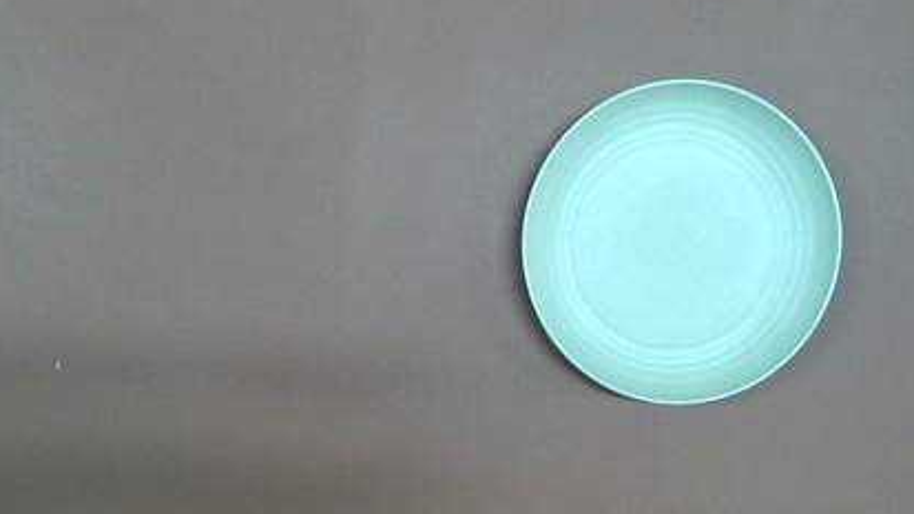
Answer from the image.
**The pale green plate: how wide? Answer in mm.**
221

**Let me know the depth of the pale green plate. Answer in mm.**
607

